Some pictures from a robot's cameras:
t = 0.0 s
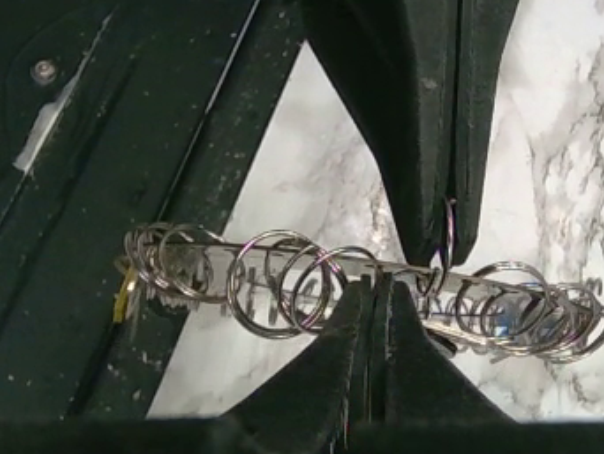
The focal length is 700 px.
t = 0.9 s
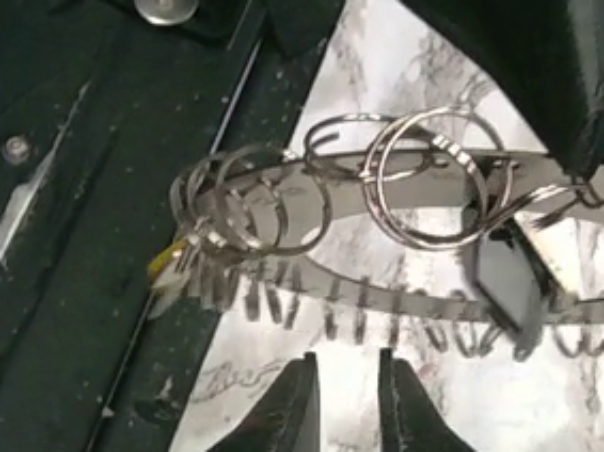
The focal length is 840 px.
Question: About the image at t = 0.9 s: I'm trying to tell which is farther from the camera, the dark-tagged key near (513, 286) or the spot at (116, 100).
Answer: The spot at (116, 100)

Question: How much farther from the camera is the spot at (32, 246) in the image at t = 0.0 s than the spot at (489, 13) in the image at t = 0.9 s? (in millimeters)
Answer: 194 millimetres

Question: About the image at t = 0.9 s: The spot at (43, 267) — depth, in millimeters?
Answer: About 361 millimetres

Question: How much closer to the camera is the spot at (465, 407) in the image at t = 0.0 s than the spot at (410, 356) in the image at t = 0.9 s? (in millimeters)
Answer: 287 millimetres

